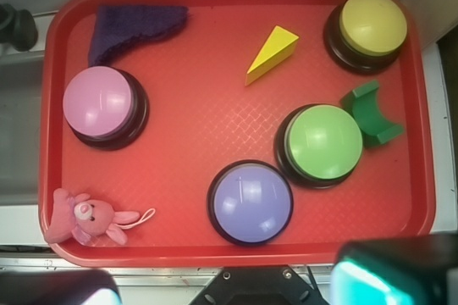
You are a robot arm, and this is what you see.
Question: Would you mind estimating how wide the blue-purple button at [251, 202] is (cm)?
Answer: About 8.1cm.

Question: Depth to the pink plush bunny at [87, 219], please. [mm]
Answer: About 260mm.

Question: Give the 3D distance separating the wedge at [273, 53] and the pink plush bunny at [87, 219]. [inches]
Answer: About 9.5in.

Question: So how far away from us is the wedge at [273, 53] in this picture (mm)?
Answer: About 277mm.

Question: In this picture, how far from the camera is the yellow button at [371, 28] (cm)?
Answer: About 26.9cm.

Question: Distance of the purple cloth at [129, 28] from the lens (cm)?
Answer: About 29.3cm.

